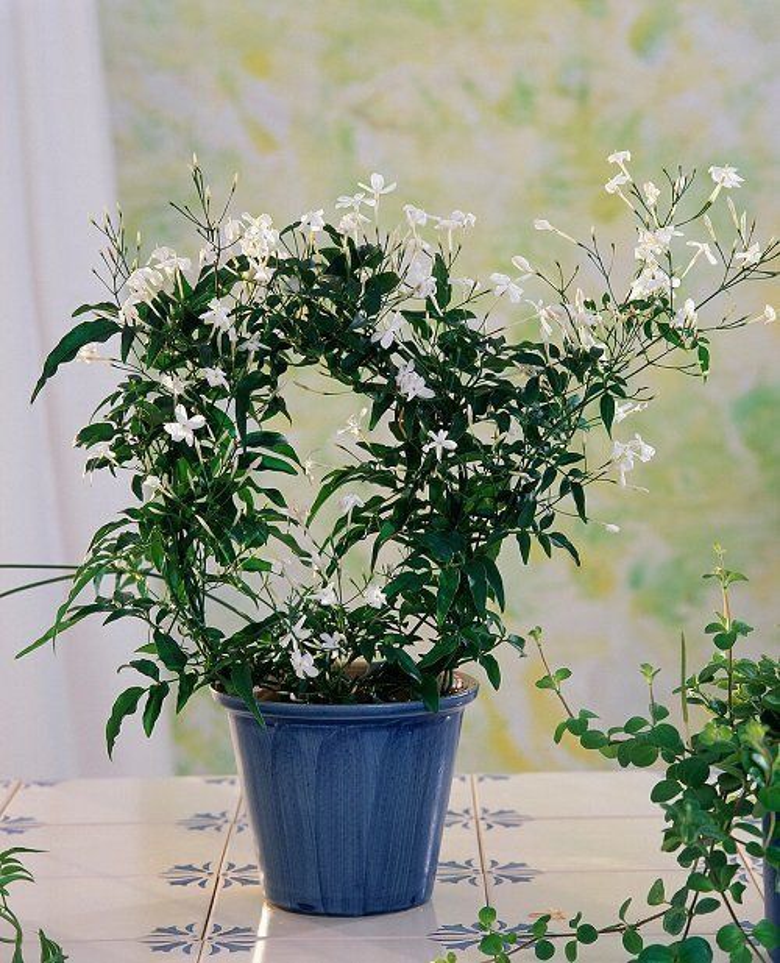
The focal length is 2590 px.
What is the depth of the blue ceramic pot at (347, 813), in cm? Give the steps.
Edge pixels: (216, 694), (477, 694)
True span ≈ 14.6 cm
Apparent span = 477 - 216 = 261 px
Distance from the camera = focal length × true span / apparent span = 2590 × 14.6 / 261 = 144.9 cm
